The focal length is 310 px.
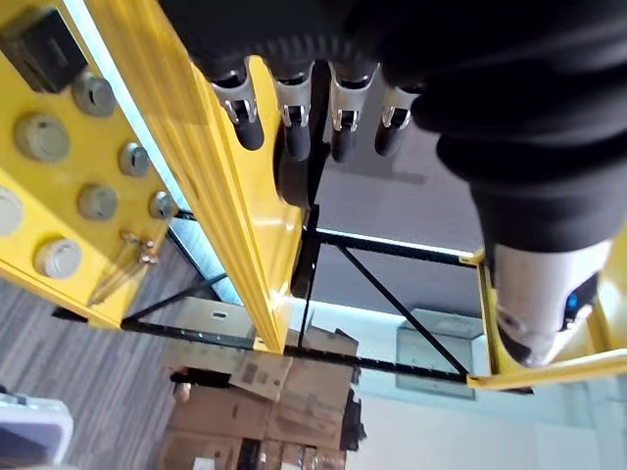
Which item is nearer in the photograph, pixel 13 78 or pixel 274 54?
pixel 274 54

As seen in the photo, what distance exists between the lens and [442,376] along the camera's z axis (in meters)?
0.942

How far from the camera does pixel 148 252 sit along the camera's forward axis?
0.935m

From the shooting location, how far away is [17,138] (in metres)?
0.508

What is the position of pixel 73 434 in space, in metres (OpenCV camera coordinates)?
(-0.870, 0.645, 1.073)

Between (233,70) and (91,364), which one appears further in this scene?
(91,364)

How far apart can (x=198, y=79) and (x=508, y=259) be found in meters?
0.163

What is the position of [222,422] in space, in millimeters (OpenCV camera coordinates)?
(-512, 893, 1604)

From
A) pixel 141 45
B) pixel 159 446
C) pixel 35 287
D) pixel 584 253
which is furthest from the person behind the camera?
pixel 159 446

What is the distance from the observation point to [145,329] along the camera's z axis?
2.872ft

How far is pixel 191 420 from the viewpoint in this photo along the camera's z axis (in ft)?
5.274

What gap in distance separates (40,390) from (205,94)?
3.820ft

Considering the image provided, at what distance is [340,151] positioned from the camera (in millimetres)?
179

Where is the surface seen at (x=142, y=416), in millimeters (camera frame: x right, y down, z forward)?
(-888, 823, 1529)

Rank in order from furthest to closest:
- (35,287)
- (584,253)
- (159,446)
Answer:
(159,446), (35,287), (584,253)

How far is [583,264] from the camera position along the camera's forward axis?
70 millimetres

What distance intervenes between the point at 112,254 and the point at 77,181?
0.215 meters

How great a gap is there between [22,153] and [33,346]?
0.613m

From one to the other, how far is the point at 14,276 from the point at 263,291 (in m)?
0.501

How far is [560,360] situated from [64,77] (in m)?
1.114

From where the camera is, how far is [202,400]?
5.431 feet

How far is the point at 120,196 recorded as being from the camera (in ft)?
2.579

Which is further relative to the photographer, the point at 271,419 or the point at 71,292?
the point at 271,419
